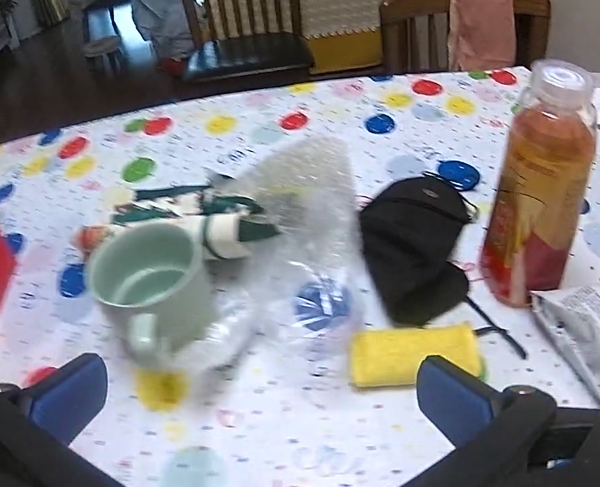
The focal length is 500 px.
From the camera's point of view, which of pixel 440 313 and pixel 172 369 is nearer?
pixel 172 369

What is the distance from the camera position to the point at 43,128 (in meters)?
2.385

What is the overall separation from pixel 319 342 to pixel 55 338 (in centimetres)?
22.3

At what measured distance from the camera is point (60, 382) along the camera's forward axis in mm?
107

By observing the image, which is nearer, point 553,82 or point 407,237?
point 553,82

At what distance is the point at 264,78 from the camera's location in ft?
5.005

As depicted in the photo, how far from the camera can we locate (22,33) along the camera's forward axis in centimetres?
386.0

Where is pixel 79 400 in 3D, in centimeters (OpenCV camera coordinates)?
(-5.6, 4.0, 11.5)

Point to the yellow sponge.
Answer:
(416,355)

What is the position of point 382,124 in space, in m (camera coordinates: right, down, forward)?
(0.099, -0.141, 0.579)

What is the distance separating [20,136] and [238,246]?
99.10 inches

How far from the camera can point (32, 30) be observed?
3941 millimetres

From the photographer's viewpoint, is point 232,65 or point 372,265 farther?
point 232,65

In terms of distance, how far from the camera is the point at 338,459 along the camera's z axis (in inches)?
11.56

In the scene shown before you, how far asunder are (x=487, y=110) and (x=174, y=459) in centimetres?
52.9

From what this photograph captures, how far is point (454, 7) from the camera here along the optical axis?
1002 millimetres

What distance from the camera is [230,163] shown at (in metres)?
0.550

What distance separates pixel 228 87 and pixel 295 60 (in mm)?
230
